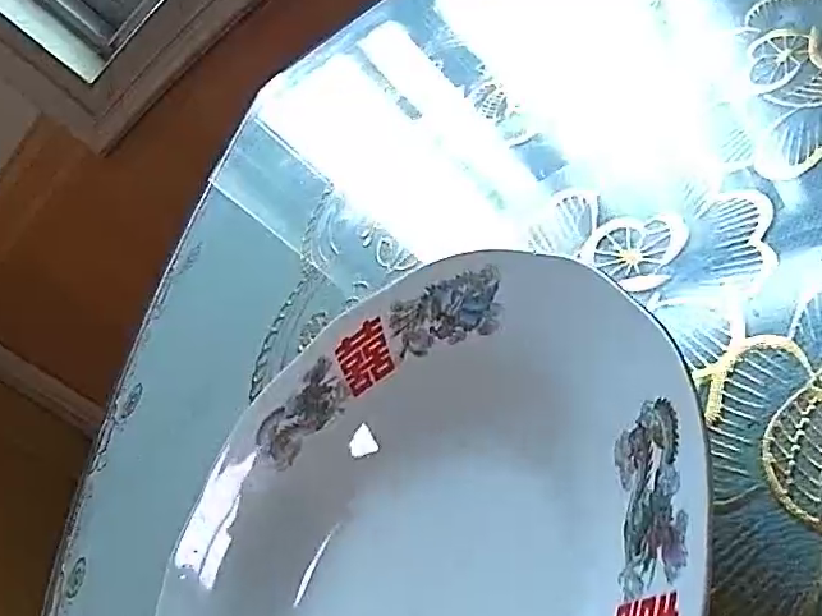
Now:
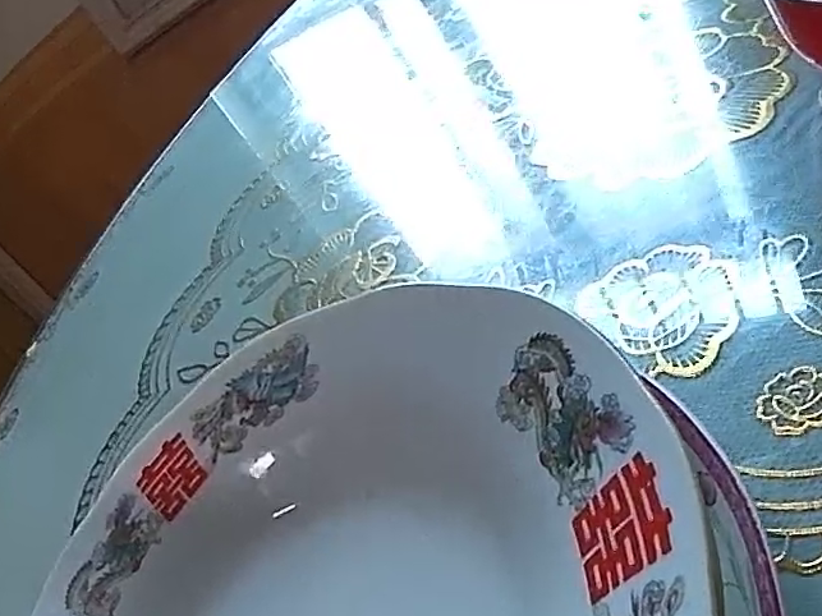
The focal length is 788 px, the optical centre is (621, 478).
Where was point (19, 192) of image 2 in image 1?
[30, 306]
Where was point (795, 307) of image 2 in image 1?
out of view
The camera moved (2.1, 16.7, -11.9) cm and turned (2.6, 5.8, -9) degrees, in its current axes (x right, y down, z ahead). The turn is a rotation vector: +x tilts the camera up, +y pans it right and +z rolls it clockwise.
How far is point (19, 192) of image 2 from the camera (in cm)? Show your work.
Match in image 1: (30, 306)
Lens distortion: too large to triangulate
Depth ≈ 174.2 cm
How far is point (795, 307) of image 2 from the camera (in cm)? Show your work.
Match in image 1: out of view, so can't triangulate
Depth ≈ 21.1 cm
